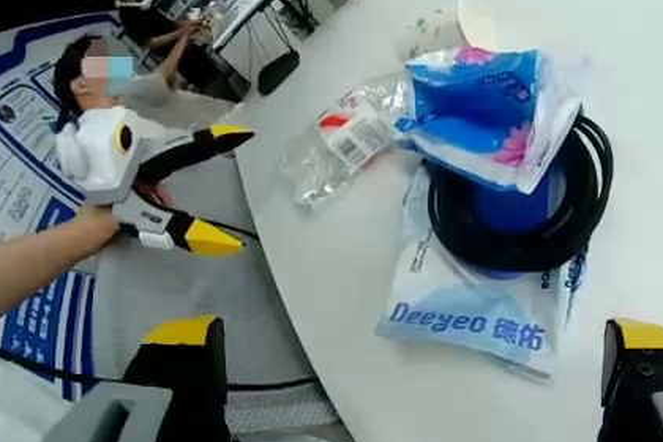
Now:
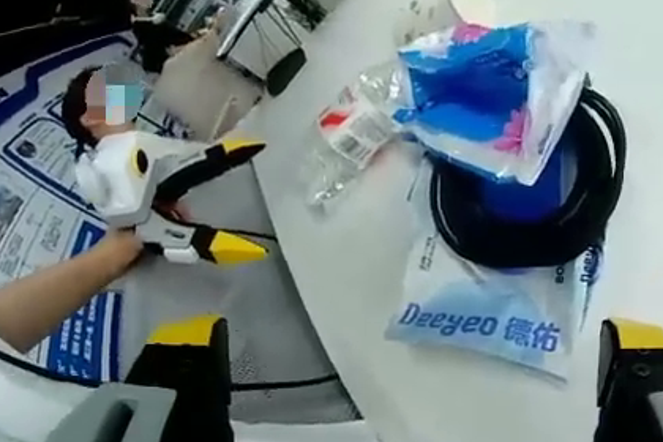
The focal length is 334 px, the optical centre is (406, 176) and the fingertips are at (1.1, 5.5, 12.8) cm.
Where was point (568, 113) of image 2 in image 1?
[564, 133]
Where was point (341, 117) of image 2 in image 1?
[342, 120]
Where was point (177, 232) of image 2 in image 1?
[154, 216]
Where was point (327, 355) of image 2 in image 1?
[305, 355]
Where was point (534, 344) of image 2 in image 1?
[520, 343]
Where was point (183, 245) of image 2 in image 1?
[159, 230]
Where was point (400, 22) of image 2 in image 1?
[404, 38]
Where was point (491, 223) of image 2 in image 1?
[483, 230]
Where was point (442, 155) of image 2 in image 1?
[442, 163]
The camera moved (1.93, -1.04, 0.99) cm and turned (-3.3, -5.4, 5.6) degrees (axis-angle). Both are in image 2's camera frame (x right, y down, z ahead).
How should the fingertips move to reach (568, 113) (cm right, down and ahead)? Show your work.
In image 1: (564, 133)
Lens distortion: significant, but it mostly cancels in the depth
Corrected for the turn = (564, 133) rotated by (3.3, 5.4, -5.6) degrees = (600, 93)
Shift in x = 600 - 568 = 32 px
Pixels from centre = 600 - 406 = 194 px
Depth = (focal length * move right - pixels from centre * move ahead) / shift = (334 * 1.93 - 194 * 0.99) / 32 = (644.62 - 192.06) / 32 = 452.56 / 32 = 14.1 cm
Right of the camera ~ 7.5 cm
Down from the camera ~ -3.0 cm
From the fingertips = (right, down, depth) - fingertips = (7.5, -3.0, 14.1) - (1.1, 5.5, 12.8) = (6.4, -8.5, 1.3) cm
Is that point where the fingertips would close? no
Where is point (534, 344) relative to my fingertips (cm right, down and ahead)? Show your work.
In image 1: (520, 343)
Lens distortion: significant, but it mostly cancels in the depth
Corrected for the turn = (520, 343) rotated by (3.3, 5.4, -5.6) degrees = (568, 312)
Shift in x = 568 - 534 = 34 px
Pixels from centre = 568 - 406 = 162 px
Depth = (focal length * move right - pixels from centre * move ahead) / shift = (334 * 1.93 - 162 * 0.99) / 34 = (644.62 - 160.38) / 34 = 484.24 / 34 = 14.2 cm
Right of the camera ~ 6.4 cm
Down from the camera ~ 8.4 cm
From the fingertips = (right, down, depth) - fingertips = (6.4, 8.4, 14.2) - (1.1, 5.5, 12.8) = (5.3, 2.9, 1.4) cm
Is that point where the fingertips would close? no
